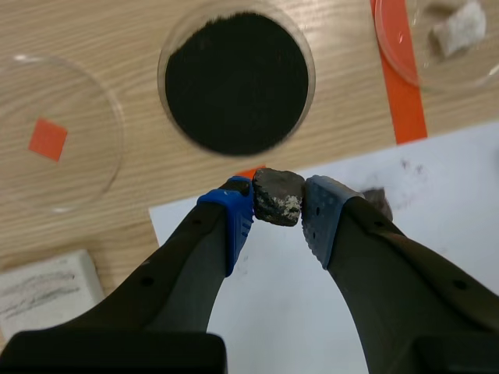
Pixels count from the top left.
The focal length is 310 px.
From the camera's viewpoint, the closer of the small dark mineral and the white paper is the small dark mineral.
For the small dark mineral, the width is 0.021 m.
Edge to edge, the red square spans 0.020 m.
